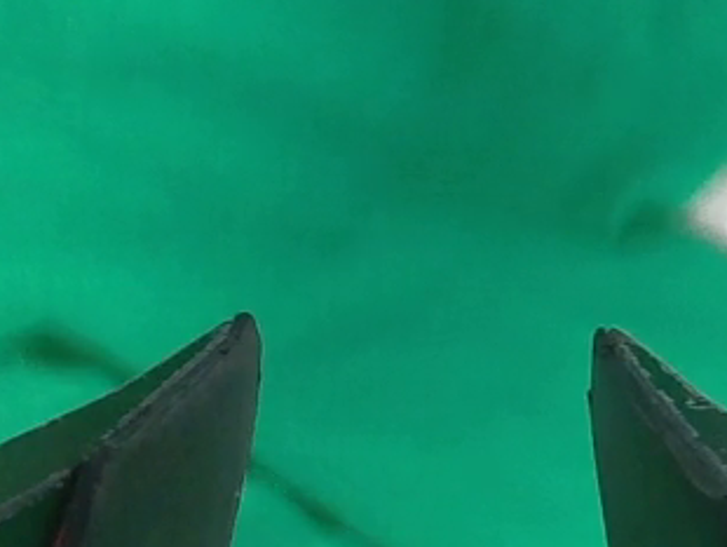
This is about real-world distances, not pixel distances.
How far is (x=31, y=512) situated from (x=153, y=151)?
0.518ft

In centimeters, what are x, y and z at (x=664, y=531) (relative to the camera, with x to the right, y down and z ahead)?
(3.2, 2.7, 9.4)

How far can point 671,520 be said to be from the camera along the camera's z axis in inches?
3.57

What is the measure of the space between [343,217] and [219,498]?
0.12 m

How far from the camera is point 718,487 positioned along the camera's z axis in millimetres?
81

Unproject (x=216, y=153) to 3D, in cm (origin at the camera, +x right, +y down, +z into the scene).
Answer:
(-3.5, -2.9, 22.8)

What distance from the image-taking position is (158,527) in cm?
10.6

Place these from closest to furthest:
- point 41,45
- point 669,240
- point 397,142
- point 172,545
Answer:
point 172,545 < point 41,45 < point 397,142 < point 669,240

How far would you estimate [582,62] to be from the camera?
0.742 ft

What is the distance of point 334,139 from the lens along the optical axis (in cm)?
23.0

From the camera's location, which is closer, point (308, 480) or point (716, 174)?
point (716, 174)

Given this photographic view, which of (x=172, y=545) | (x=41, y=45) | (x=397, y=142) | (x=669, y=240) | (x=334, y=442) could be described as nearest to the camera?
(x=172, y=545)

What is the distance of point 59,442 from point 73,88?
13.7 cm

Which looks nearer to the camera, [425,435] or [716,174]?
[716,174]

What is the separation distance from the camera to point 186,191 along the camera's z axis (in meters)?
0.23

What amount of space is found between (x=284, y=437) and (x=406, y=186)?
86mm

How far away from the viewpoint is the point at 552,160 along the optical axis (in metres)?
0.24

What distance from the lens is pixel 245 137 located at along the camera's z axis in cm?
22.7

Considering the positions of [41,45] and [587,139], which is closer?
[41,45]

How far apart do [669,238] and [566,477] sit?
87mm

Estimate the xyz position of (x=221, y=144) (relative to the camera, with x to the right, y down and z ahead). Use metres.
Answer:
(-0.034, -0.032, 0.227)

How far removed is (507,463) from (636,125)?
0.11 meters

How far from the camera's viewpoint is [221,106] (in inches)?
8.76
